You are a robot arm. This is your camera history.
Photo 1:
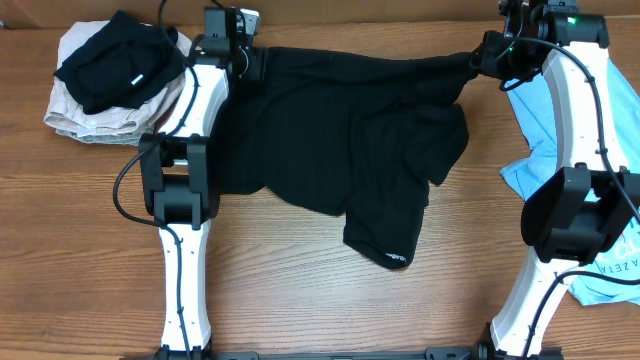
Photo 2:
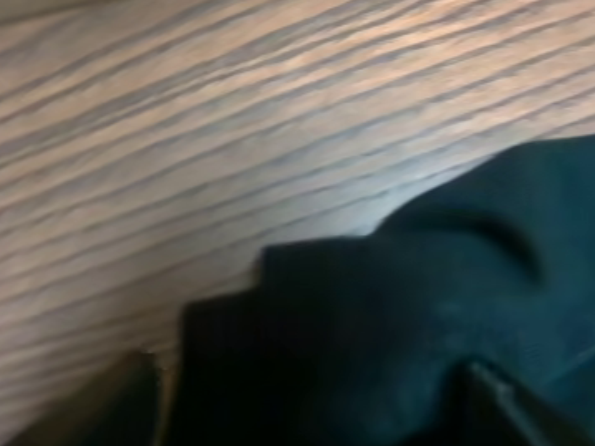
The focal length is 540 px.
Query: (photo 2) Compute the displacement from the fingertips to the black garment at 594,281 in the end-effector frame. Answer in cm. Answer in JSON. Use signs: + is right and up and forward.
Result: {"right_cm": 6.2, "up_cm": 0.2, "forward_cm": 2.7}
